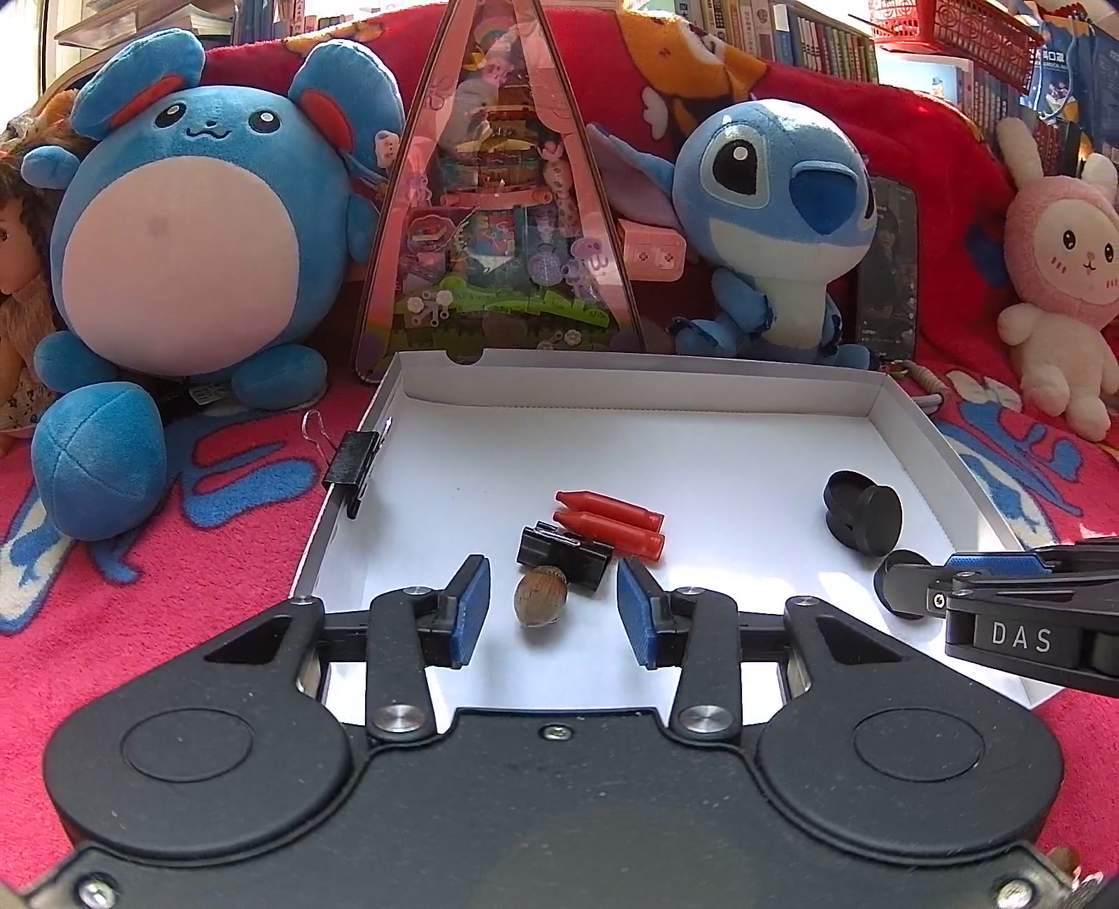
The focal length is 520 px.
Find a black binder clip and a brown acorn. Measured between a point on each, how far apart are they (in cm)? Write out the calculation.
Black binder clip: at (564, 556), depth: about 18.8 cm
Brown acorn: at (539, 595), depth: about 17.2 cm
Offset in the image plane: about 1.3 cm
Depth offset = 18.8 - 17.2 = 1.6 cm
Distance = sqrt(offset in the image plane^2 + depth offset^2) = sqrt(1.3^2 + 1.6^2) = 2.1 cm
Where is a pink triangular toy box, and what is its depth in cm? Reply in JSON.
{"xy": [497, 196], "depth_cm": 26.6}
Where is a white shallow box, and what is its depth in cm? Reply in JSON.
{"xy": [630, 406], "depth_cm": 28.8}
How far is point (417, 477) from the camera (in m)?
0.234
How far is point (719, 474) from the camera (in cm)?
25.1
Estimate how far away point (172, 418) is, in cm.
26.2
